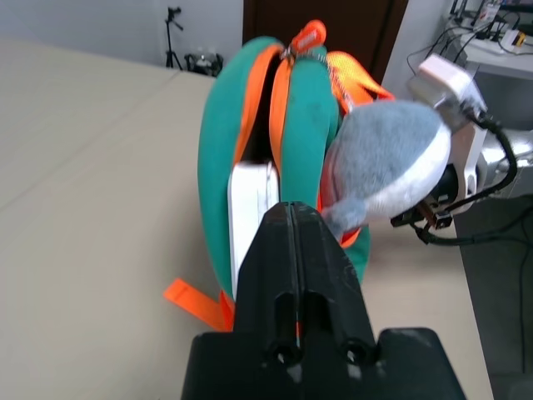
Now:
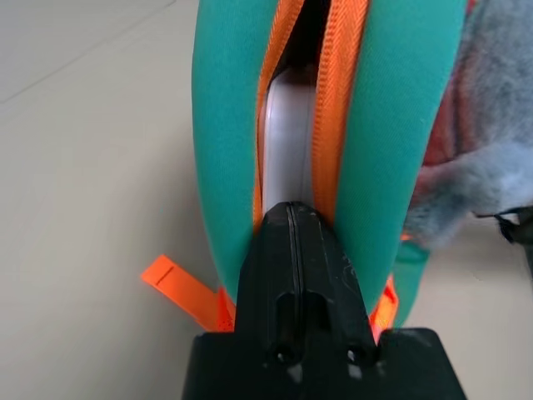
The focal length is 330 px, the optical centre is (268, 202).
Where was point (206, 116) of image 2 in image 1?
[204, 184]
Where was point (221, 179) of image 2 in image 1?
[213, 214]
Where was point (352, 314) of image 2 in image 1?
on the gripper
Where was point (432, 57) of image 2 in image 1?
[302, 152]
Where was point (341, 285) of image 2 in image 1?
on the gripper
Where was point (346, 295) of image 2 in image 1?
on the gripper
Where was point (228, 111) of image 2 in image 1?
[214, 181]
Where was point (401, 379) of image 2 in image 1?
on the gripper
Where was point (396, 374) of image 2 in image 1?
on the gripper
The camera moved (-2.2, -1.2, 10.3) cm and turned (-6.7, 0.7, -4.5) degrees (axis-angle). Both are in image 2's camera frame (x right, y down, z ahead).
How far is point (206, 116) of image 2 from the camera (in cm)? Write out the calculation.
Match in image 1: (204, 184)
Lens distortion: small
With the camera's turn undone = (204, 184) rotated by (6.7, -0.7, 4.5) degrees = (202, 140)
Disparity in y = 140 - 116 = 24 px
Pixels from centre = 140 - 202 = -62 px
Depth = (focal length * move down - pixels from centre * move ahead) / disparity = (330 * (-1.2) - (-62) * 10.3) / 24 = (-396 - (-638.6)) / 24 = 242.6 / 24 = 10.1 cm
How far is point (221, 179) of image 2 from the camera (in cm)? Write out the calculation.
Match in image 1: (213, 214)
Lens distortion: small
With the camera's turn undone = (213, 214) rotated by (6.7, -0.7, 4.5) degrees = (209, 171)
Disparity in x = 209 - 221 = -12 px
Pixels from centre = 209 - 268 = -59 px
Depth = (focal length * move right - pixels from centre * move ahead) / disparity = (330 * (-2.2) - (-59) * 10.3) / (-12) = (-726 - (-607.7)) / (-12) = -118.3 / (-12) = 9.9 cm
